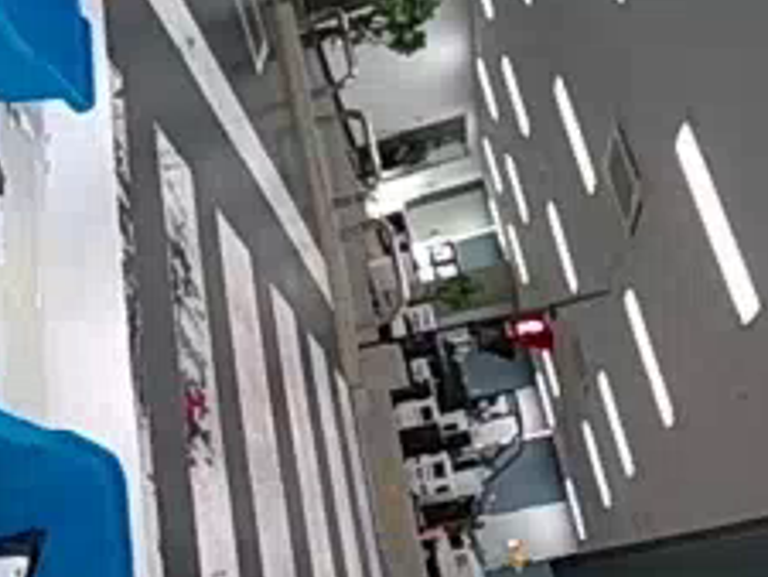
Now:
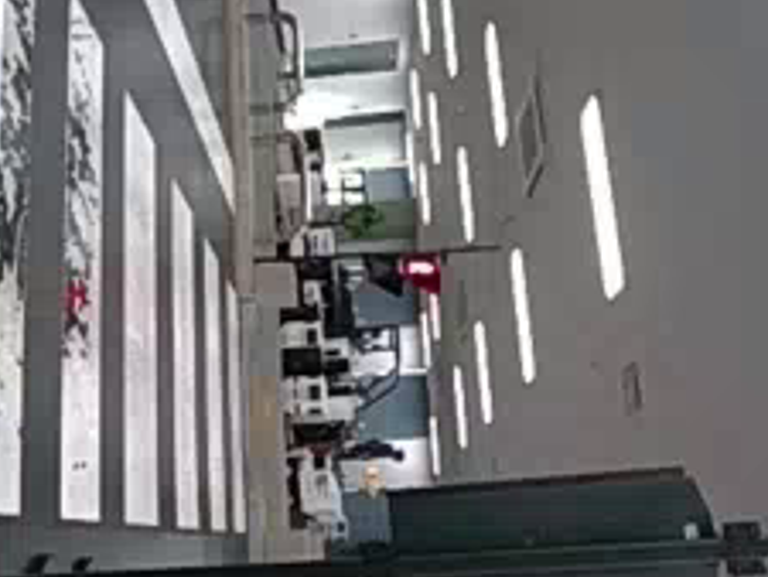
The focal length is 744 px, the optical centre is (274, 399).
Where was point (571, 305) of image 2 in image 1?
[702, 336]
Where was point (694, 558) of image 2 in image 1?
out of view
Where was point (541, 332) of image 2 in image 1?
[672, 371]
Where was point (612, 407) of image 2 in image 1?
out of view
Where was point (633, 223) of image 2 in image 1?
[756, 241]
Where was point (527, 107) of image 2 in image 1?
[613, 148]
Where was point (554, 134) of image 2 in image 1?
[649, 169]
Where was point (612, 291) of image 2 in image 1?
[747, 315]
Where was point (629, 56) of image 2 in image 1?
[716, 76]
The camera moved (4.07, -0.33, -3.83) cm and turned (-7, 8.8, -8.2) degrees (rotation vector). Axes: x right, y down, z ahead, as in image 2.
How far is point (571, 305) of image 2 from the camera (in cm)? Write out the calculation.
Same point in image 1: (702, 336)
Lens distortion: small
Without the rotation = (702, 336) rotated by (7, -8.8, 8.2) degrees = (576, 302)
Shift in x = 576 − 571 = 5 px, too small to triangulate
Depth by eye ≈ 532.6 cm
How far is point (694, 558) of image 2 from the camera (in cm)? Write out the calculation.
Same point in image 1: out of view, so can't triangulate
Depth by eye ≈ 157.4 cm
